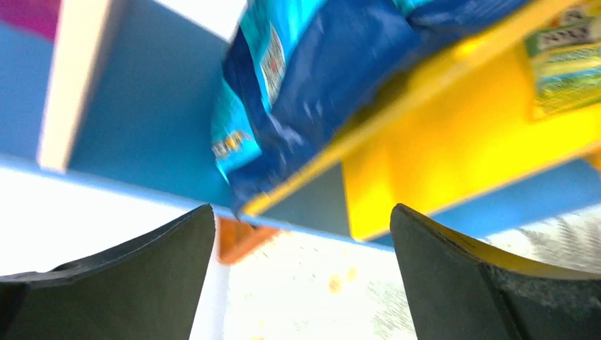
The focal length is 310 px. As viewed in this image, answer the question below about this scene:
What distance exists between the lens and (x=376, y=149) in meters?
0.329

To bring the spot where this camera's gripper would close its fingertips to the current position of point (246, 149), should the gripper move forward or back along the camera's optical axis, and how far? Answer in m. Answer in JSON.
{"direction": "forward", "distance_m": 0.058}

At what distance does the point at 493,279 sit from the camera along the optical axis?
0.068m

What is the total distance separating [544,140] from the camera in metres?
0.208

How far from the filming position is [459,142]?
0.256 m

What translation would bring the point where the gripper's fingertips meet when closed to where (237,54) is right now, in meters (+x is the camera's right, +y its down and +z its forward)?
(-0.040, -0.092, 0.041)

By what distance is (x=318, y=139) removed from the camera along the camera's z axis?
0.469 ft

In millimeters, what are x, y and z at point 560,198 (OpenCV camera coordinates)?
(256, 25, 301)

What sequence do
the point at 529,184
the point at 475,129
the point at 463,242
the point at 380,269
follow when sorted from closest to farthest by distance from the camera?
the point at 463,242 < the point at 475,129 < the point at 529,184 < the point at 380,269

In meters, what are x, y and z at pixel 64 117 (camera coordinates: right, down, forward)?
(-0.115, -0.027, 0.145)

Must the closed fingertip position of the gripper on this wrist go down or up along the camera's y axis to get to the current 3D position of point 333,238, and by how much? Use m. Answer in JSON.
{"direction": "down", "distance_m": 0.048}

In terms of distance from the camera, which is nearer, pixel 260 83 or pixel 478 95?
pixel 260 83

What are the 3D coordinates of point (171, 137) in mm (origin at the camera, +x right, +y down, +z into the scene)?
(-99, -27, 230)

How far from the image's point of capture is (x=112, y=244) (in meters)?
0.681

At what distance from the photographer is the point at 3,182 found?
59.6cm

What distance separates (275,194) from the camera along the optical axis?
0.211m

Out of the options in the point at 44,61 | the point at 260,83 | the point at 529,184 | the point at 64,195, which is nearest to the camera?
the point at 260,83

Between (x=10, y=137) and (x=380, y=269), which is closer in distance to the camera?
(x=10, y=137)

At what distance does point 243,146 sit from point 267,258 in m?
0.521

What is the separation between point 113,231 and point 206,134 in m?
0.588

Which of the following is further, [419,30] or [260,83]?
[260,83]

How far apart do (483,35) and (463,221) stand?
0.304m

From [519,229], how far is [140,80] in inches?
15.46

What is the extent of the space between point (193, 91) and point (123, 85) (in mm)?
54

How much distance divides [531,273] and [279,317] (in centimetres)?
59.9

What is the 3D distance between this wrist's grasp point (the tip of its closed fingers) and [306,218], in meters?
0.138

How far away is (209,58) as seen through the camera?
28.5 cm
